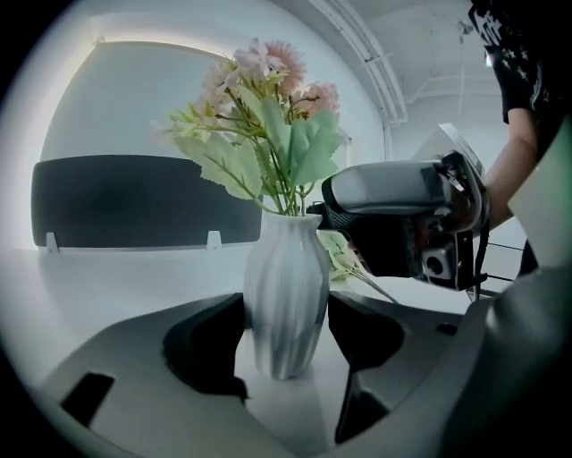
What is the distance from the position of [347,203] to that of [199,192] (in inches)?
15.02

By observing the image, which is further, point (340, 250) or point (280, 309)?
point (340, 250)

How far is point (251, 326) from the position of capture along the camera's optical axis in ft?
0.241

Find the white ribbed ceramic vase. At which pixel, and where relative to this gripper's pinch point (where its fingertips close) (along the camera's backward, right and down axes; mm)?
[286, 305], offset (44, -7, -13)

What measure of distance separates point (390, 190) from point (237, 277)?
0.251 m

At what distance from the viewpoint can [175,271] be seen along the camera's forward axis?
0.696ft

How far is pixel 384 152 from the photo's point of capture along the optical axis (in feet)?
5.677

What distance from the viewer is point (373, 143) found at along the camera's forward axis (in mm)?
1307

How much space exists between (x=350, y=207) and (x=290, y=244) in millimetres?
43

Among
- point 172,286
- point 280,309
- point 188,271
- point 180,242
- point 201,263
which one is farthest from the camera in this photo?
point 180,242

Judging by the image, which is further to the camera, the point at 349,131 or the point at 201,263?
the point at 349,131

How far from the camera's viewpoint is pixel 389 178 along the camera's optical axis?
0.065 meters

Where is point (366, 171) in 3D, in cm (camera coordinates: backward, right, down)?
(-6.9, 4.8, -3.4)

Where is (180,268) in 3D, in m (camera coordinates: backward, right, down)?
(-0.227, -0.211, 0.082)

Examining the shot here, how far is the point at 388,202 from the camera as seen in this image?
0.223 ft

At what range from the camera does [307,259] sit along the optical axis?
68mm

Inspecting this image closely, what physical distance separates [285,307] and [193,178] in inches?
15.44

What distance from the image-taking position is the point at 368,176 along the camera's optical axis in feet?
0.225
